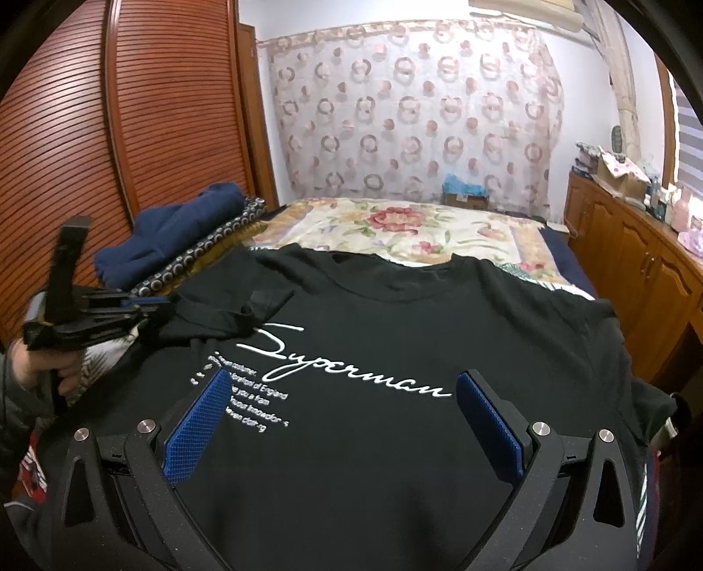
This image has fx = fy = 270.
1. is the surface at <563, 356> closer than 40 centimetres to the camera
Yes.
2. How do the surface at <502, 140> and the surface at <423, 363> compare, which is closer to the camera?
The surface at <423, 363>.
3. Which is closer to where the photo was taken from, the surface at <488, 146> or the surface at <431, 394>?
The surface at <431, 394>.
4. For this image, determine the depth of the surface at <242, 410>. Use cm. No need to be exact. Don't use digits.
Nineteen centimetres.
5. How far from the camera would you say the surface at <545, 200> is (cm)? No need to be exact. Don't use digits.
One hundred fifty-three centimetres.
